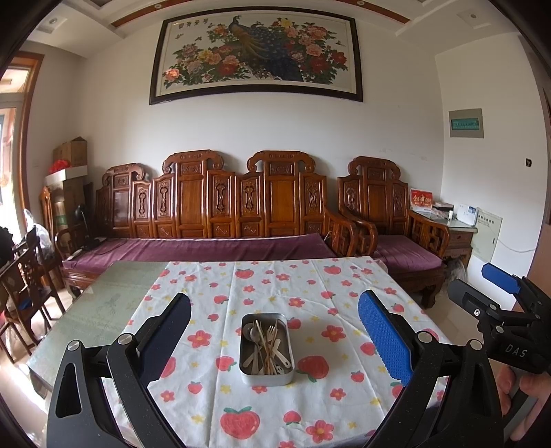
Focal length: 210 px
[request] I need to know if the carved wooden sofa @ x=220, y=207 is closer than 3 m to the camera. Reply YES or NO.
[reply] YES
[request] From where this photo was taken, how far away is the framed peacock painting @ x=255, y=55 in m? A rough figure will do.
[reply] 1.3
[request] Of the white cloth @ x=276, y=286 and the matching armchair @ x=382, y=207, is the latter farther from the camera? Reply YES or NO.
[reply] YES
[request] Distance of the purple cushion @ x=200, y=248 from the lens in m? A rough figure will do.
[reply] 1.4
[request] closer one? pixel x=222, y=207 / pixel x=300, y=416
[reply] pixel x=300, y=416
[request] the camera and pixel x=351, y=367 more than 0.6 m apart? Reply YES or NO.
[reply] NO
